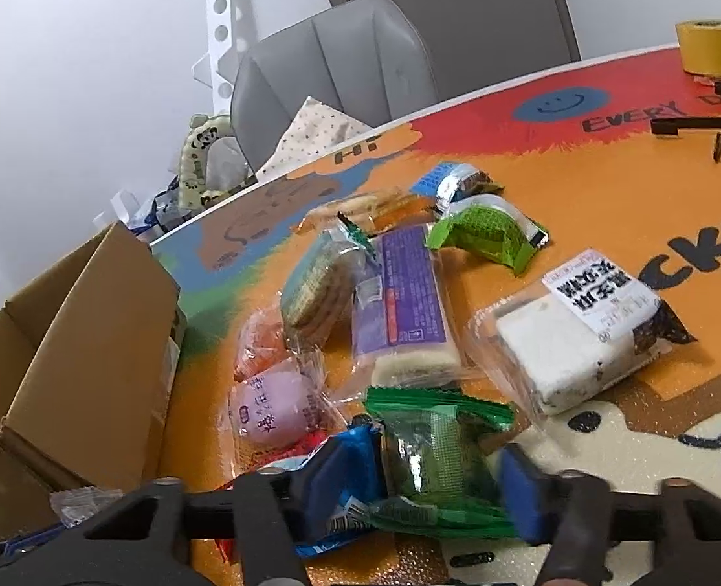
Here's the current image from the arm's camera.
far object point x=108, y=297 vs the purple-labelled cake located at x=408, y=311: Point x=108, y=297
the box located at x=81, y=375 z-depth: 8.4 inches
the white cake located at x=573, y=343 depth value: 6.4 inches
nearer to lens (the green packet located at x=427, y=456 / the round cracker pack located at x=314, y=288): The green packet
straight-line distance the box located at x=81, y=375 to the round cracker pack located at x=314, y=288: 5.1 inches
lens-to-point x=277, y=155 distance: 40.7 inches
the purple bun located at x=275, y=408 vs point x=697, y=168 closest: The purple bun located at x=275, y=408
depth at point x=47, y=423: 7.0 inches
